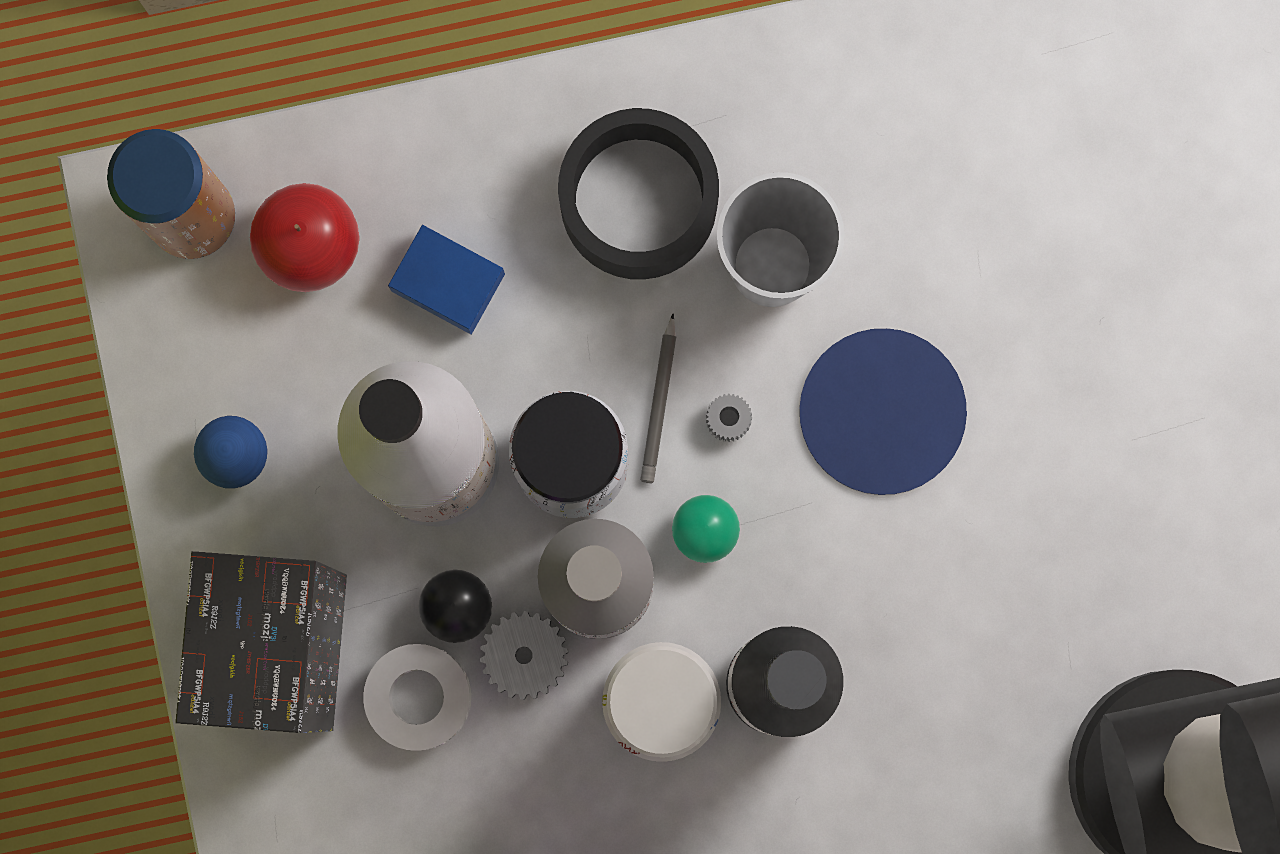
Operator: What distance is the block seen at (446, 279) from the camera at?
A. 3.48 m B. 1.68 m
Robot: B.
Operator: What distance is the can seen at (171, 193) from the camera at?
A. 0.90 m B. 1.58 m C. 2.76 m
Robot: B.
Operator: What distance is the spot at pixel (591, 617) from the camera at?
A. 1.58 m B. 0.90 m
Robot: A.
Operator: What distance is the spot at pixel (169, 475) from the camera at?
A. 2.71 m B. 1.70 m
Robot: B.
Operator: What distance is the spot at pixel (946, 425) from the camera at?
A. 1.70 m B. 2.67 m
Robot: A.
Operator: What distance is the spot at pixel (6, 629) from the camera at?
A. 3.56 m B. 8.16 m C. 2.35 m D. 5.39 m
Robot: C.
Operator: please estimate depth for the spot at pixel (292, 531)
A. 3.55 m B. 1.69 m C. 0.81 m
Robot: B.
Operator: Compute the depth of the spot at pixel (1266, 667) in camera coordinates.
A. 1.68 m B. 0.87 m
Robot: A.
